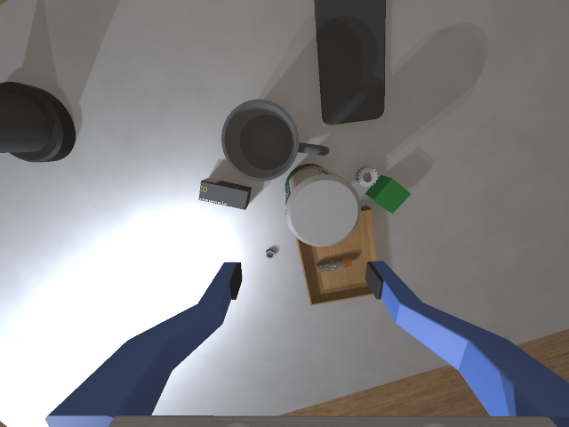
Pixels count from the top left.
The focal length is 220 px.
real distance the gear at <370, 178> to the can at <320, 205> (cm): 14.4
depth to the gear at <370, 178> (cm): 29.2
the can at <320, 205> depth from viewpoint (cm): 18.4
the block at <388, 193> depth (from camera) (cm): 27.2
